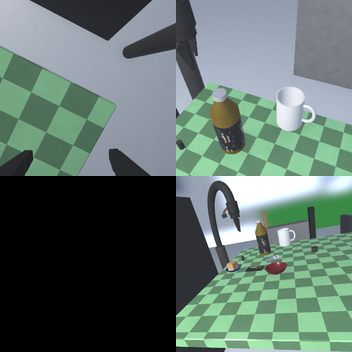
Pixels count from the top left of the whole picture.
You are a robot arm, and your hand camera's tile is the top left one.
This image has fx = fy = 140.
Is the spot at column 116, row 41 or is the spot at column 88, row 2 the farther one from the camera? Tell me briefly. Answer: That's the spot at column 116, row 41.
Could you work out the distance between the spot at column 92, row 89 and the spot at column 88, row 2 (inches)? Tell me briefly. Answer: I get 22.6 in.
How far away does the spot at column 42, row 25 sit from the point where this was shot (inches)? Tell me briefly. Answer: The depth is 37.9 in.
